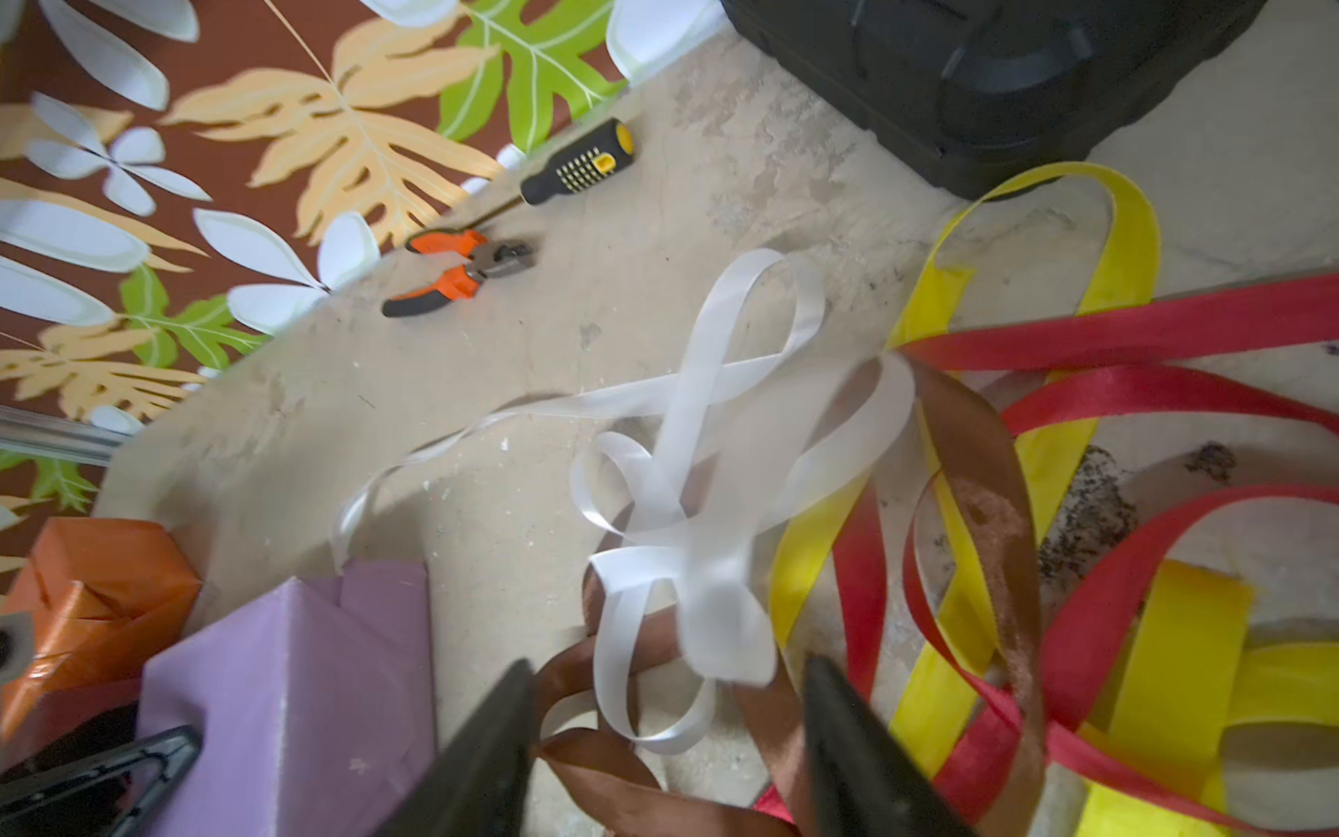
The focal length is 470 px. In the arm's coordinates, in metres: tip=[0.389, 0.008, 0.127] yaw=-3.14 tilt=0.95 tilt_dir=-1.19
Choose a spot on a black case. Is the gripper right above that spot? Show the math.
Black case: at (987, 88)
Going straight down, the gripper lands at: (780, 660)
Error right in the picture ~ 0.095 m
Error up in the picture ~ 0.172 m
Picture right, in the arm's axes = (cos(yaw), sin(yaw)) = (cos(-3.14), sin(-3.14)) = (-1.000, -0.002)
Picture up, in the arm's axes = (-sin(yaw), cos(yaw)) = (0.002, -1.000)
Move = error right * picture right + error up * picture up = 0.095 * (-1.000, -0.002) + 0.172 * (0.002, -1.000) = (-0.095, -0.172) m
Goal = tip + move = (0.389, 0.008) + (-0.095, -0.172) = (0.294, -0.164) m
Length of the move = sqrt((-0.095)**2 + (-0.172)**2) = 0.196 m
Lined up (within 0.02 m)? 0.196 >= 0.02, so no
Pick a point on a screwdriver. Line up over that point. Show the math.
Screwdriver: at (597, 155)
Going straight down, the gripper lands at: (780, 660)
Error right in the picture ~ -0.097 m
Error up in the picture ~ 0.276 m
Picture right, in the arm's axes = (cos(yaw), sin(yaw)) = (cos(-3.14), sin(-3.14)) = (-1.000, -0.002)
Picture up, in the arm's axes = (-sin(yaw), cos(yaw)) = (0.002, -1.000)
Move = error right * picture right + error up * picture up = -0.097 * (-1.000, -0.002) + 0.276 * (0.002, -1.000) = (0.098, -0.276) m
Goal = tip + move = (0.389, 0.008) + (0.098, -0.276) = (0.487, -0.268) m
Length of the move = sqrt(0.098**2 + (-0.276)**2) = 0.293 m
Lined up already (within 0.02 m)? 0.293 >= 0.02, so no
